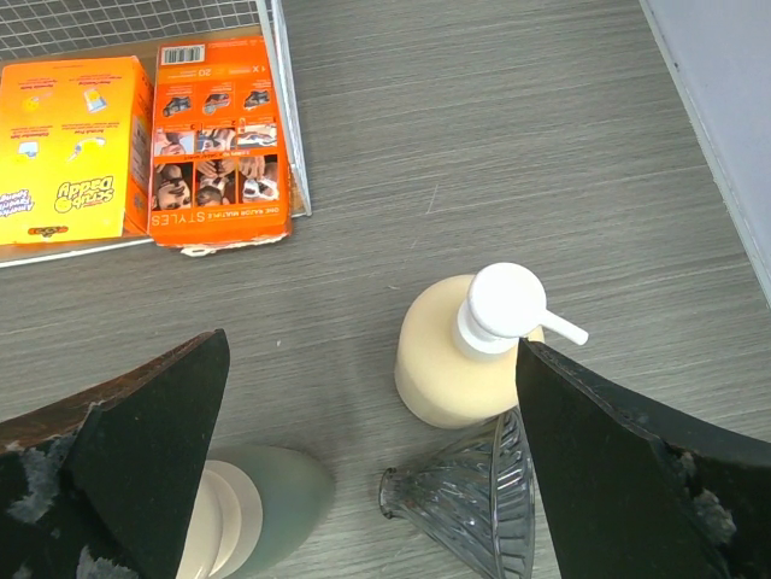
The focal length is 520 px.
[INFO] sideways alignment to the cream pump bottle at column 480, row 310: Right by 0.041 m
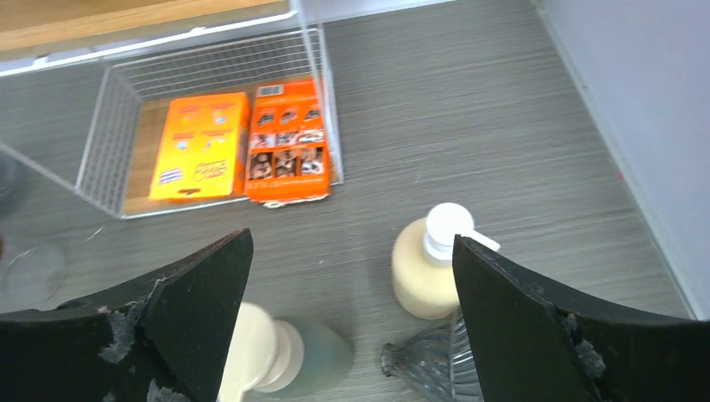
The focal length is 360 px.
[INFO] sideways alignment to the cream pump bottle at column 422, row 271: Right by 0.055 m
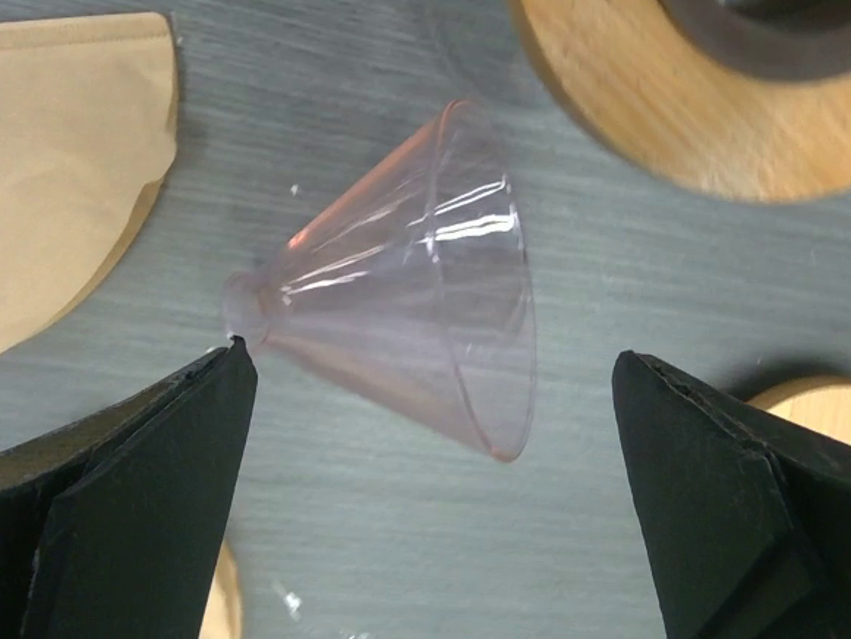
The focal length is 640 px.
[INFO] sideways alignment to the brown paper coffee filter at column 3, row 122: Left by 0.147 m
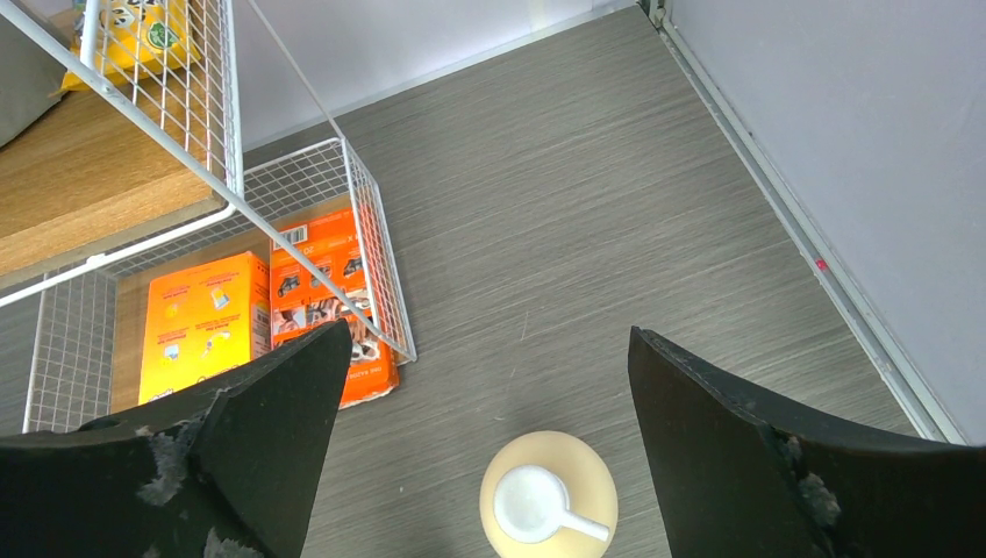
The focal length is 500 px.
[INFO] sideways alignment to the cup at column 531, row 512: Right by 0.018 m
